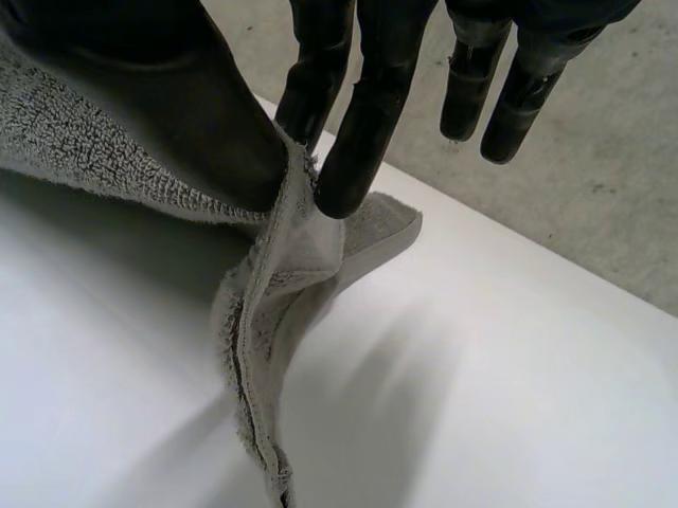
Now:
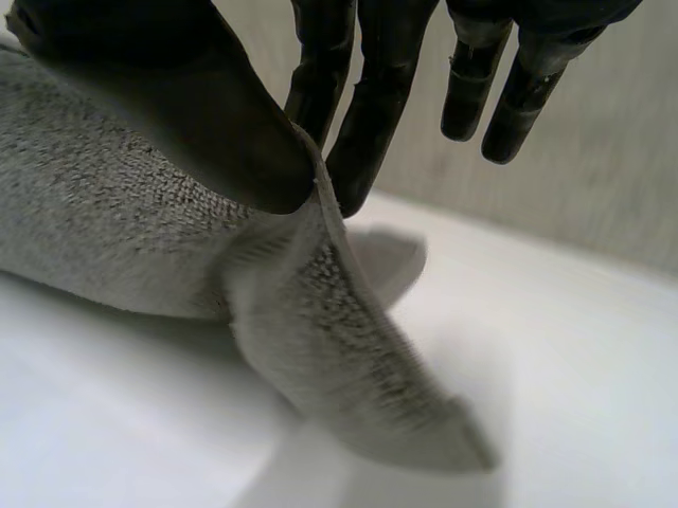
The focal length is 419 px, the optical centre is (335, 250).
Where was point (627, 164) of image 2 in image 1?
[632, 182]
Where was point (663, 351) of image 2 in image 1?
[619, 361]
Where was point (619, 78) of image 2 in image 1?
[645, 96]
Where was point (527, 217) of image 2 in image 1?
[524, 214]
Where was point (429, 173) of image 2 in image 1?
[441, 152]
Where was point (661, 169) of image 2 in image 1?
[662, 194]
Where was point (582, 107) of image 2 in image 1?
[602, 117]
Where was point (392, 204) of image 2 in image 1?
[398, 176]
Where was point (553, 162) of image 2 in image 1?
[562, 166]
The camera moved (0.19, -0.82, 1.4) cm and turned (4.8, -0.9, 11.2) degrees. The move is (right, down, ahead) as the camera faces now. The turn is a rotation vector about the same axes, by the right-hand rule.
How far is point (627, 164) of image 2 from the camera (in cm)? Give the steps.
Same point in image 1: (632, 182)
Lens distortion: small
With the camera's turn undone = (632, 182) rotated by (-4.8, 0.9, -11.2) degrees = (622, 160)
Shift in x = 622 - 627 = -5 px, too small to triangulate
Depth ≈ 53.2 cm
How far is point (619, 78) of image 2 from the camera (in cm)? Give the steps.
Same point in image 1: (645, 96)
Lens distortion: small
With the camera's turn undone = (645, 96) rotated by (-4.8, 0.9, -11.2) degrees = (613, 77)
Shift in x = 613 - 619 = -6 px, too small to triangulate
Depth ≈ 51.1 cm
